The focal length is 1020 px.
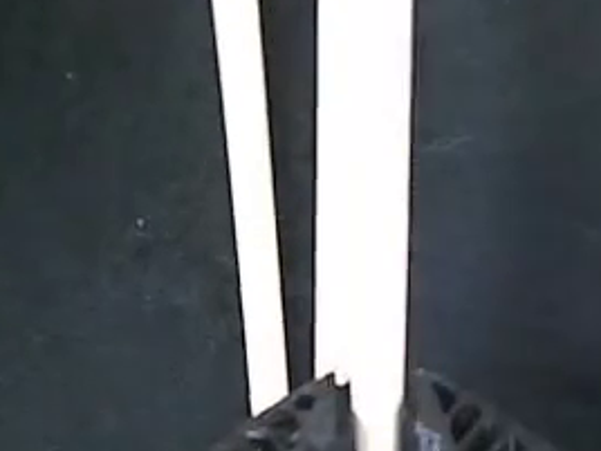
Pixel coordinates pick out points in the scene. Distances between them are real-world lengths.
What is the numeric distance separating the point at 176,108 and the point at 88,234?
24 millimetres

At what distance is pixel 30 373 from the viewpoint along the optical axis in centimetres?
16.8

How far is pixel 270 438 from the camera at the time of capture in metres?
0.12

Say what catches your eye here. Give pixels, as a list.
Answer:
- held stick (368,86)

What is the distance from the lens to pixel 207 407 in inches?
6.57

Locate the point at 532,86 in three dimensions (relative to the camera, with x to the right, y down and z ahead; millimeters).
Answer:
(34, -20, 146)

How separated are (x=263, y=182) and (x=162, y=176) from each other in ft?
0.05

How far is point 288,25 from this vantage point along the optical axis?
146 millimetres

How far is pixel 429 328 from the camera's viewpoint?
0.16 m

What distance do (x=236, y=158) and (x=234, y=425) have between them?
0.04 meters

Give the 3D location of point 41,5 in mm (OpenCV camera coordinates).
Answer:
(-35, -30, 149)

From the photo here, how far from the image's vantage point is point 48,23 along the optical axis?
150mm

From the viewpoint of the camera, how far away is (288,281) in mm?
158

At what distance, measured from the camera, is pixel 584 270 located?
0.15 meters
